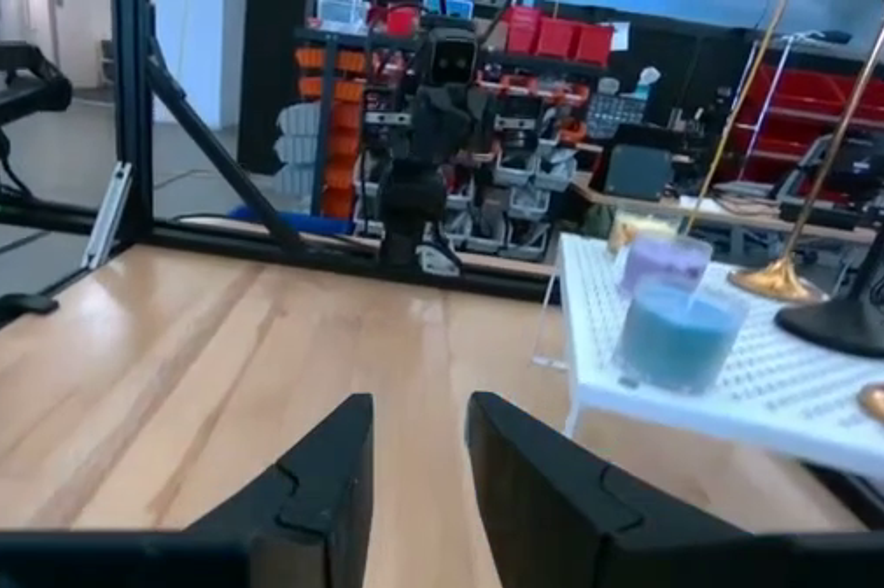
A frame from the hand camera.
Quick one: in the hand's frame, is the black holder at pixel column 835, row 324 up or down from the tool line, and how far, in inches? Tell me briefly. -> Move the gripper 2.9 inches down.
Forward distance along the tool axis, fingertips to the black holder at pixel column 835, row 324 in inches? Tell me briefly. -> Around 9.4 inches forward.
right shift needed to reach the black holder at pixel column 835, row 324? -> Yes.
